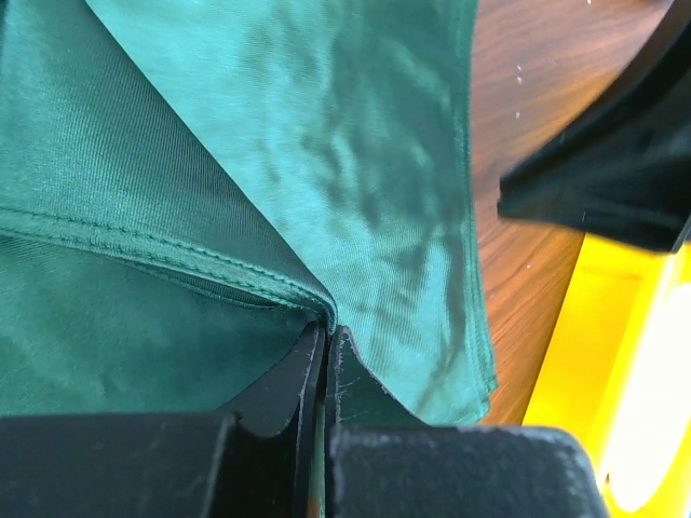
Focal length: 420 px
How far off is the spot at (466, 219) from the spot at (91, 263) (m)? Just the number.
0.184
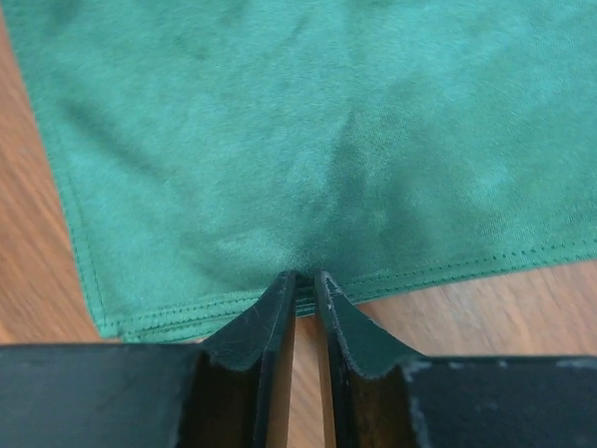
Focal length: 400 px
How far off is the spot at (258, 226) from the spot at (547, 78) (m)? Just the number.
0.111
